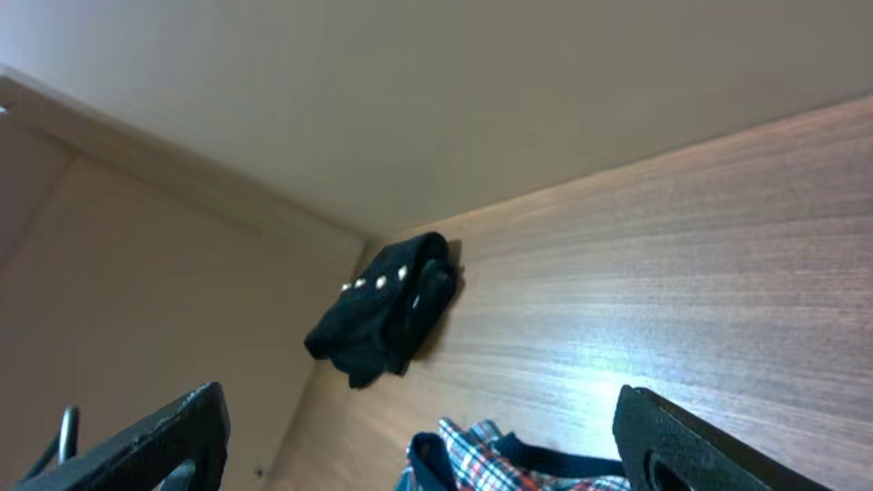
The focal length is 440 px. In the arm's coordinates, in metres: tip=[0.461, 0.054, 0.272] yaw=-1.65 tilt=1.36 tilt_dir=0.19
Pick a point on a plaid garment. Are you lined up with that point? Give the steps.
Plaid garment: pixel (483, 471)
Going straight down, the gripper lands: below the image
Gap right in the image ~ -0.183 m
Gap up in the image ~ 0.080 m
Image right, in the arm's axes = (cos(yaw), sin(yaw)) = (cos(-1.65), sin(-1.65)) = (-0.079, -0.997)
Image up, in the arm's axes = (-sin(yaw), cos(yaw)) = (0.997, -0.079)
Move = gap right * image right + gap up * image up = -0.183 * (-0.079, -0.997) + 0.080 * (0.997, -0.079) = (0.094, 0.176) m
Target = tip + move = (0.461, 0.054) + (0.094, 0.176) = (0.555, 0.230) m
Length of the move = sqrt(0.094**2 + 0.176**2) = 0.200 m
Lined up (within 0.02 m)? 0.200 >= 0.02, so no
